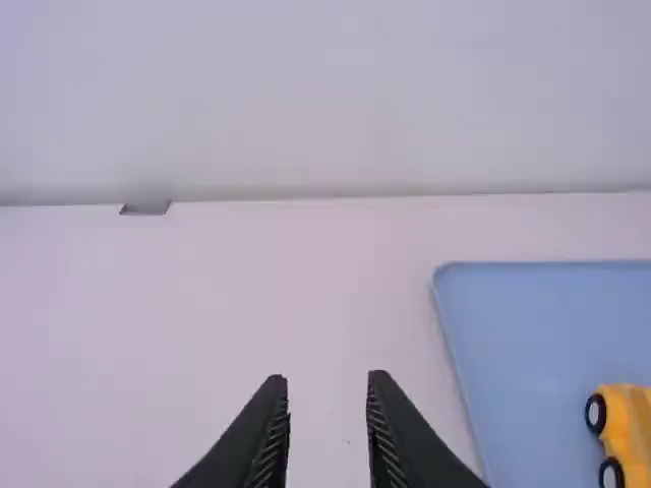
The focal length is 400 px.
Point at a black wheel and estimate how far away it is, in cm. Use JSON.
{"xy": [595, 406], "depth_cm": 30.1}
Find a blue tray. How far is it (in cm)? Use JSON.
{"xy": [539, 332], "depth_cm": 37.5}
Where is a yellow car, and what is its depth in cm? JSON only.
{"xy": [617, 411], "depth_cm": 27.9}
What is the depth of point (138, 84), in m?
0.49
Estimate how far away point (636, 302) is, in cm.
40.3
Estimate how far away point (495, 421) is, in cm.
30.7
